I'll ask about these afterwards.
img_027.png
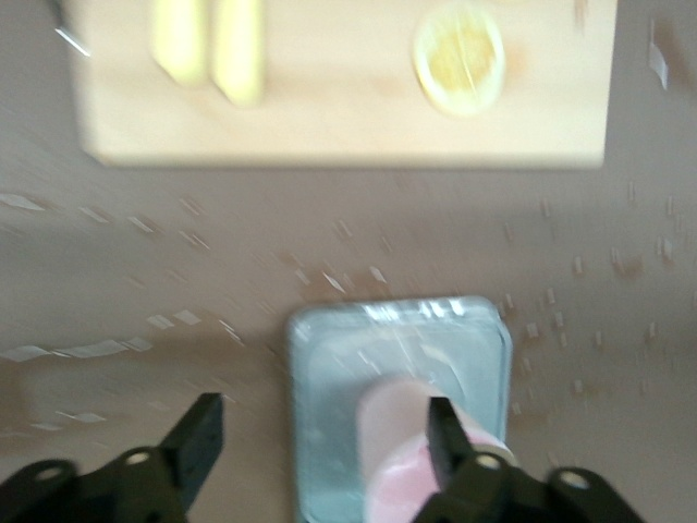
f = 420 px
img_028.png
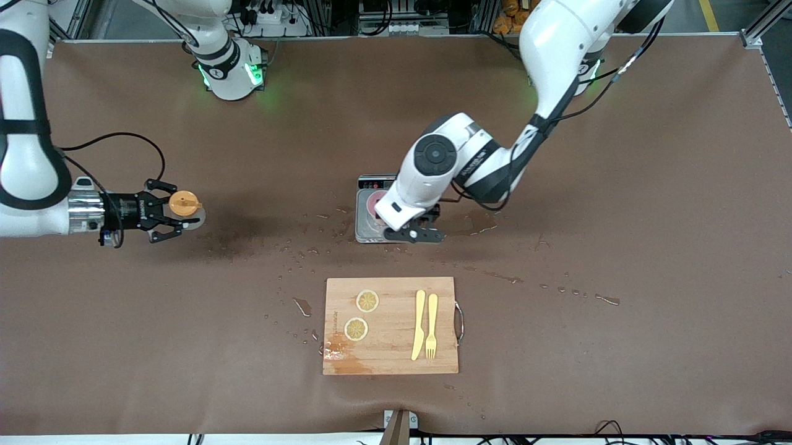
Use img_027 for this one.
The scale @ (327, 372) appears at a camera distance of 26.6 cm.
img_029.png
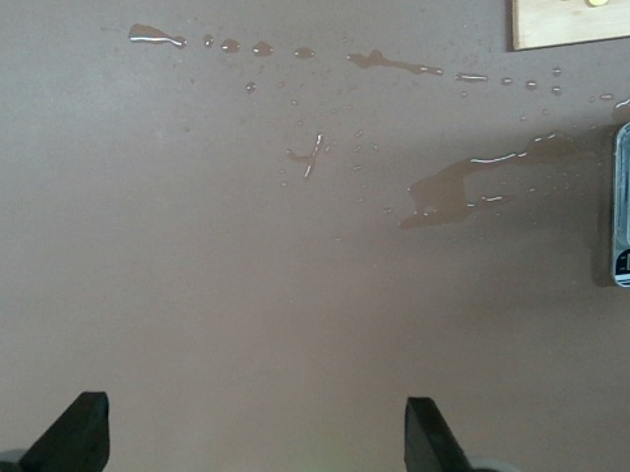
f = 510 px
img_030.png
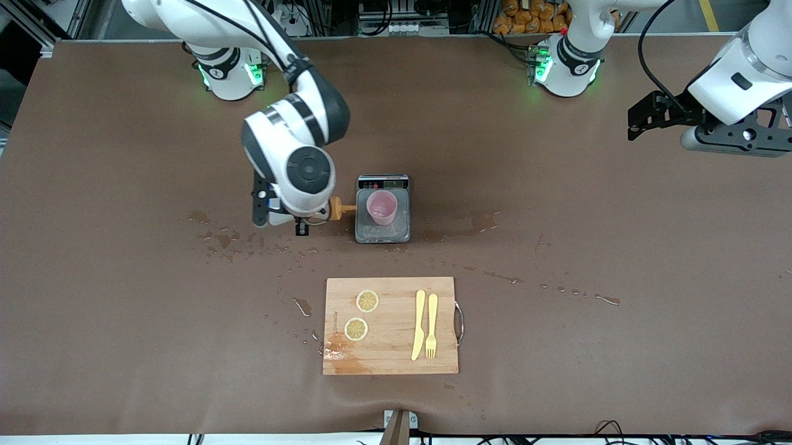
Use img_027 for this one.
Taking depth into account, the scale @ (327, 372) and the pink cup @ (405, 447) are 8.2 cm apart.
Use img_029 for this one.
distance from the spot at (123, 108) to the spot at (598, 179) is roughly 57.4 cm
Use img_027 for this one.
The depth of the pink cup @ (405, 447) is 19.8 cm.
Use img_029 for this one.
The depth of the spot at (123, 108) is 57.3 cm.
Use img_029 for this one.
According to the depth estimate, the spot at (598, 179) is 62.9 cm from the camera.
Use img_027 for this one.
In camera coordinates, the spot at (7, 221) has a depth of 25.7 cm.
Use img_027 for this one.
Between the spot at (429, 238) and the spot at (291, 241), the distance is 9.7 cm.
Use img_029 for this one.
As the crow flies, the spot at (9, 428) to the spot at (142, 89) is 49.2 cm.
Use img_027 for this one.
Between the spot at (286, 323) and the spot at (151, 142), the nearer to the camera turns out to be the spot at (151, 142).
